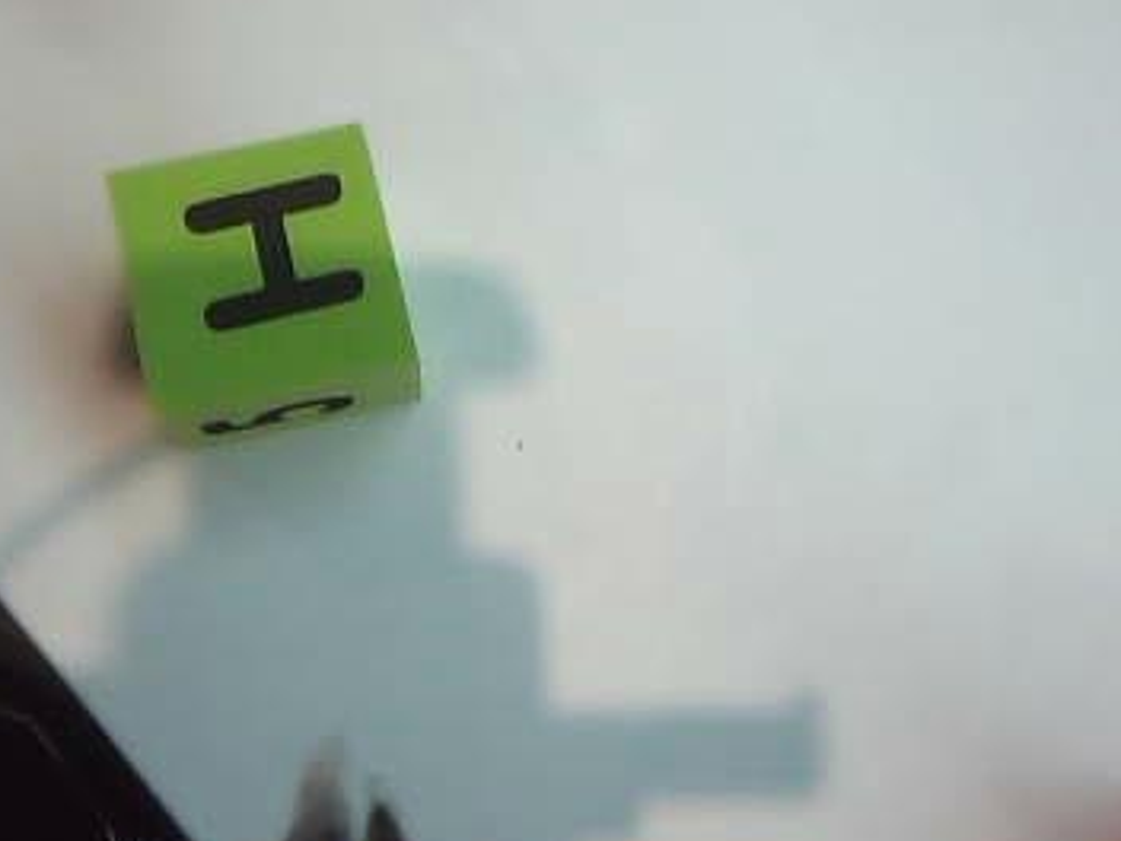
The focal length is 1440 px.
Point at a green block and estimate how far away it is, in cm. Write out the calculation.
Location: (269, 307)
Edges: (134, 313), (393, 261)
Size in pixels = √((393 - 134)² + (313 - 261)²) = 264 px
Physical size ≈ 5.0 cm
Distance = focal length × physical size / size in pixels = 1440 × 5.0 / 264 = 27.3 cm
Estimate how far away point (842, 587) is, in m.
0.32
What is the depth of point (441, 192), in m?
0.33
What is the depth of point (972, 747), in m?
0.31
